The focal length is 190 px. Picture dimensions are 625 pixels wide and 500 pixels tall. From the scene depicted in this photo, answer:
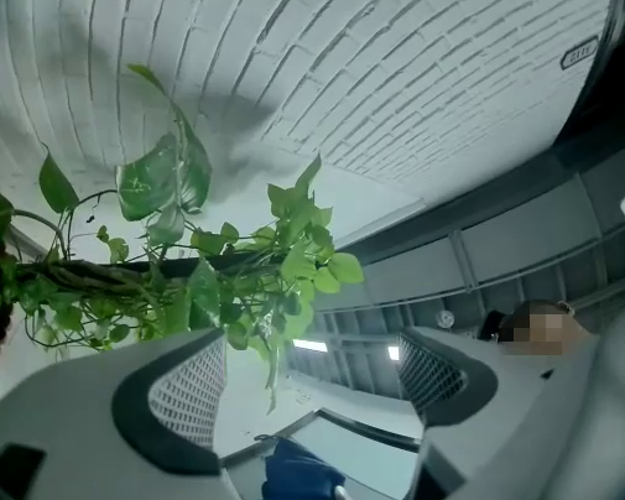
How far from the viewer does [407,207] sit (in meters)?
1.615

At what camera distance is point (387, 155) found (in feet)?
2.501

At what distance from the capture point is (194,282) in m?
0.245

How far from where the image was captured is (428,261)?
6.190 ft

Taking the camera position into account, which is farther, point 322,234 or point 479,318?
point 479,318

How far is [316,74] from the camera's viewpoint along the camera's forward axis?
0.349 m

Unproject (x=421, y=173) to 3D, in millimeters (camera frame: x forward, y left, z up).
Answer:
(1030, -691, 477)

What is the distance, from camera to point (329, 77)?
0.362m

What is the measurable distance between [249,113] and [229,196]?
422 millimetres

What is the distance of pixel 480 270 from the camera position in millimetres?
1468

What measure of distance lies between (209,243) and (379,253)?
250.4 cm

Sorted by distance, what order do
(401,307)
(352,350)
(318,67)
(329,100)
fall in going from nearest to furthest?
(318,67)
(329,100)
(401,307)
(352,350)

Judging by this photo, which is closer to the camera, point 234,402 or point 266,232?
point 266,232

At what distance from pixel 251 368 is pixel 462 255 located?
479.2 centimetres

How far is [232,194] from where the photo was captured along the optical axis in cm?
75.8

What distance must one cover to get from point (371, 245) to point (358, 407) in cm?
279.3

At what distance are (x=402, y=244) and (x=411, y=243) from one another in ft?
0.418

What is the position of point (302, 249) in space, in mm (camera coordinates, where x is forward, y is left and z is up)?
(499, 27, 2)

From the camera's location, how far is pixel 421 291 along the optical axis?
1.958 metres

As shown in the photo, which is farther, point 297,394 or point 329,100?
point 297,394

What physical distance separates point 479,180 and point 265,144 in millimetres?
1988

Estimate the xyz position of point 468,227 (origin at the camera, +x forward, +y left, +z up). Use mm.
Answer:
(1628, -1645, 225)

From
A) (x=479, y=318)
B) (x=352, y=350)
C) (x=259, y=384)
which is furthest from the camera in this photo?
(x=259, y=384)
